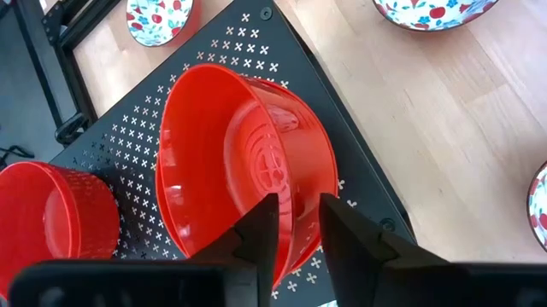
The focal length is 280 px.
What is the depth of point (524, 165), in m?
0.27
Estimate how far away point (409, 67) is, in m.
0.31
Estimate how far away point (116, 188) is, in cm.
26.7
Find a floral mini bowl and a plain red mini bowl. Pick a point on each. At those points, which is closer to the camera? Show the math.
Floral mini bowl: pixel (162, 20), depth ≈ 42.5 cm
Plain red mini bowl: pixel (217, 177), depth ≈ 18.1 cm
Comparison: 18.1 < 42.5
Answer: plain red mini bowl
